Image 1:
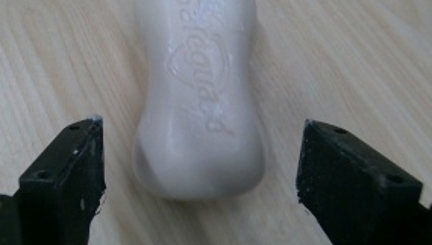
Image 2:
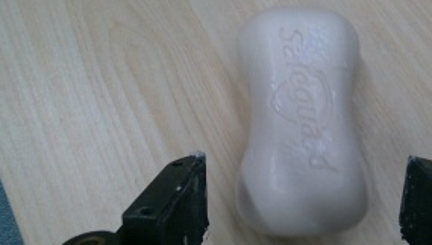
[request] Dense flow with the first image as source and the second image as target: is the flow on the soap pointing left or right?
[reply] Right
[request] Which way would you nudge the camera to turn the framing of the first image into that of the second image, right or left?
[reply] Left
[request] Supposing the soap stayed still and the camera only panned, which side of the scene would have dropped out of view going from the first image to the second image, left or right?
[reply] Right
